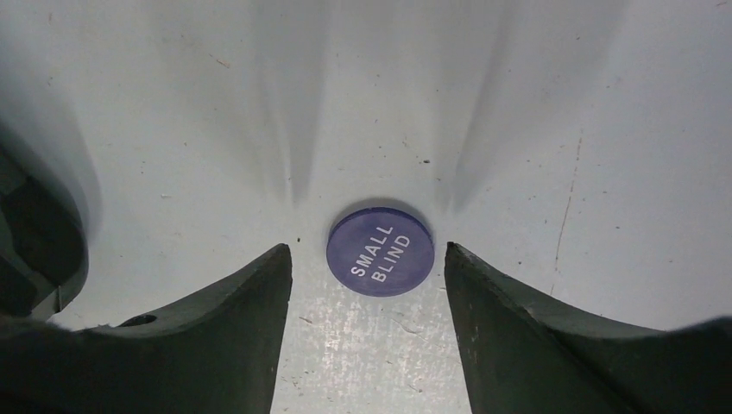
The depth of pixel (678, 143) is 13.6cm.
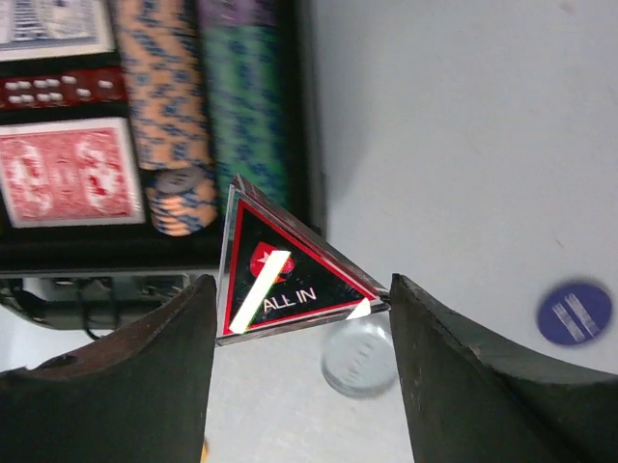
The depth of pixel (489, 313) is 28.3cm.
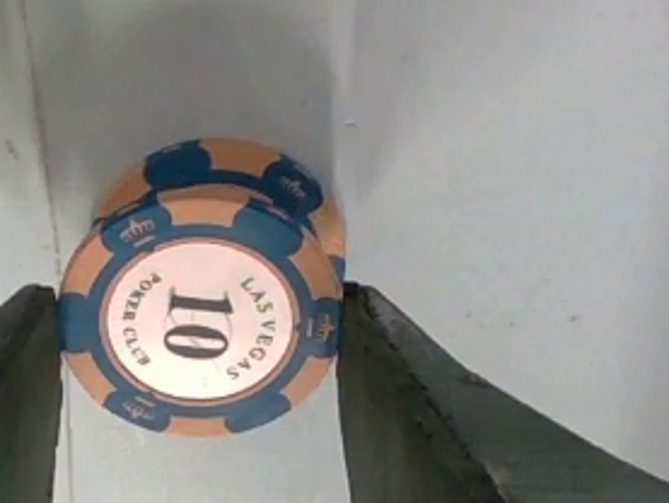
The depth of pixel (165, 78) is 14.8cm.
